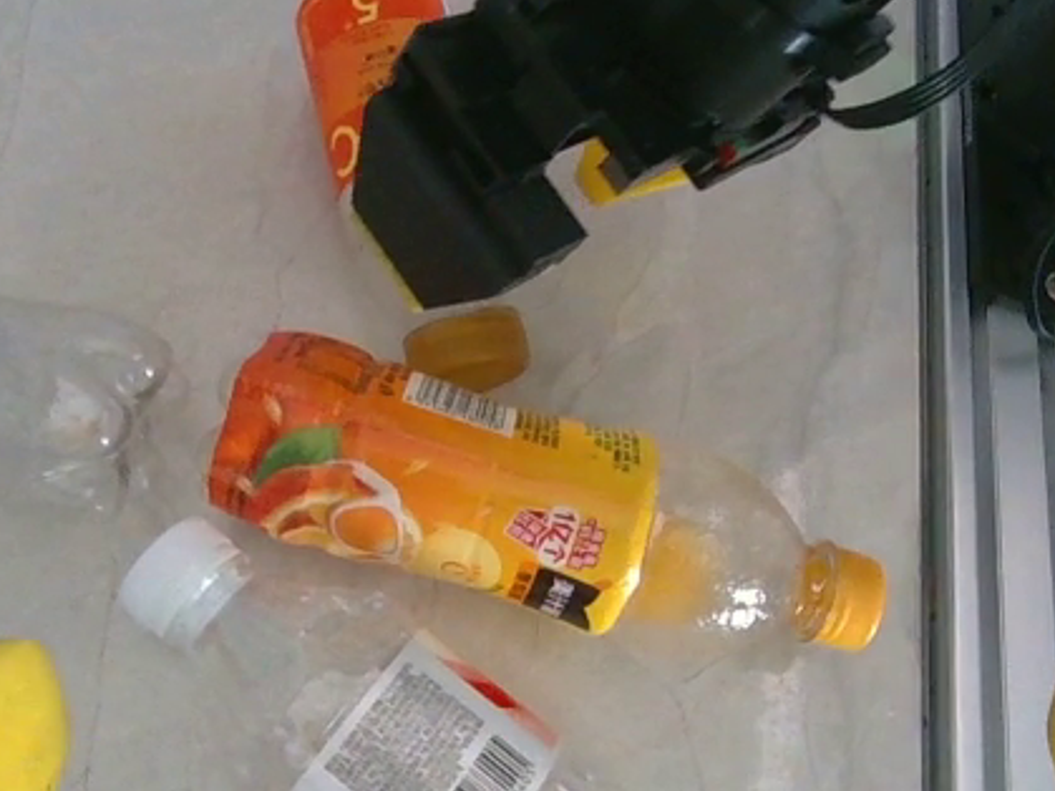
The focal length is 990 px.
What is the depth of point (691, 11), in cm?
22.6
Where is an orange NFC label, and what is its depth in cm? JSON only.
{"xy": [358, 16], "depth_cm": 34.0}
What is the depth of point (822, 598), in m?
0.300
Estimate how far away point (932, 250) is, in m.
0.415
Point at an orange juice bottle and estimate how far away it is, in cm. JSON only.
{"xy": [358, 457], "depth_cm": 27.3}
